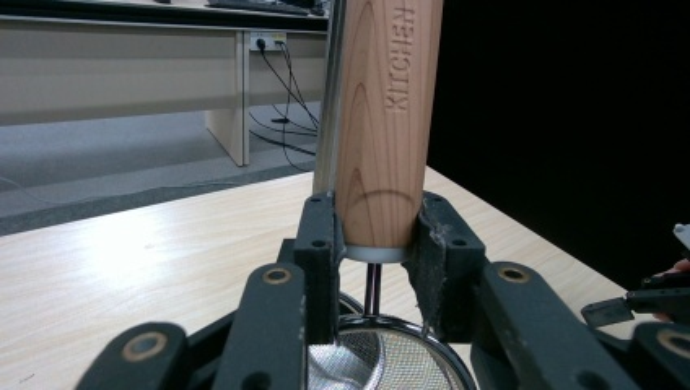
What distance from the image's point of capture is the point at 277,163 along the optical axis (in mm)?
1935

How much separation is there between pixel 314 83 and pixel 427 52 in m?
1.77

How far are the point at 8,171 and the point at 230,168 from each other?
3.007 ft

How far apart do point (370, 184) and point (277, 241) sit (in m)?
0.37

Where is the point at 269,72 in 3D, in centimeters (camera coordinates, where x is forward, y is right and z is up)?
(163.2, -35.1, 57.1)

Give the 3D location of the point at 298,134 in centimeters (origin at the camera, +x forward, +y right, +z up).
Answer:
(227.2, -29.9, 39.4)

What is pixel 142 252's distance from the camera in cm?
40.2

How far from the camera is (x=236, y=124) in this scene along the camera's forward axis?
1.75 meters

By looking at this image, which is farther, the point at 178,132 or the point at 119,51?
the point at 178,132

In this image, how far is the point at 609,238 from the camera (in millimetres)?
967

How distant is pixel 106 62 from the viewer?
128.8 centimetres

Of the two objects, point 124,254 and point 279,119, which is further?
point 279,119

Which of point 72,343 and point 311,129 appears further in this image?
point 311,129

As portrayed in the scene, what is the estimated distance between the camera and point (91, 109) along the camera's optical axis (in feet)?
4.40

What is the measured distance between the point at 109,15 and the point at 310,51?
2.979 feet

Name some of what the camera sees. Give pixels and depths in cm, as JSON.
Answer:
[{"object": "wooden-handled strainer", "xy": [389, 122], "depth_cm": 9.4}]

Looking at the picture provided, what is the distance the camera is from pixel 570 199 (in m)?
1.02

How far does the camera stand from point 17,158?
1.61m
